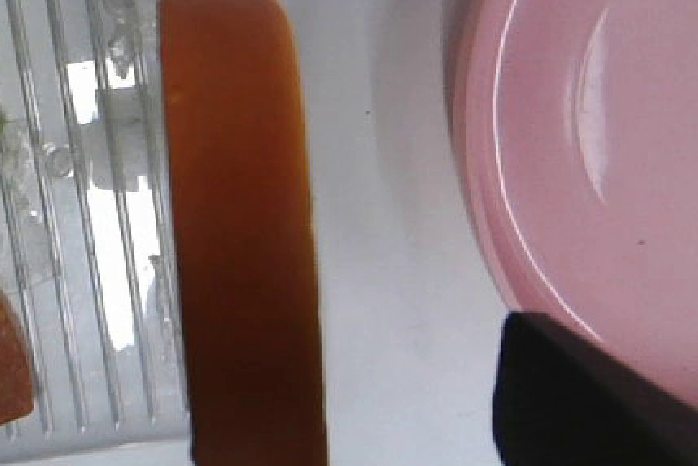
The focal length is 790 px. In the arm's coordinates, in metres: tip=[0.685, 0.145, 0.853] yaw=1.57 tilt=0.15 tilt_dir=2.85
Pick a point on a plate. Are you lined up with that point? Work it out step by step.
Plate: pixel (602, 81)
Where the gripper would land: (231, 375)
Offset right in the image ≈ 0.115 m
Offset up in the image ≈ 0.033 m
Image right, in the arm's axes = (cos(yaw), sin(yaw)) = (cos(1.57), sin(1.57)) = (0.001, 1.000)
Image up, in the arm's axes = (-sin(yaw), cos(yaw)) = (-1.000, 0.001)
Move = offset right * image right + offset up * image up = 0.115 * (0.001, 1.000) + 0.033 * (-1.000, 0.001) = (-0.033, 0.115) m
Goal = tip + move = (0.685, 0.145) + (-0.033, 0.115) = (0.652, 0.260) m
Distance to move = sqrt((-0.033)^2 + 0.115^2) = 0.120 m
Lined up (within 0.02 m)? 0.120 >= 0.02, so no
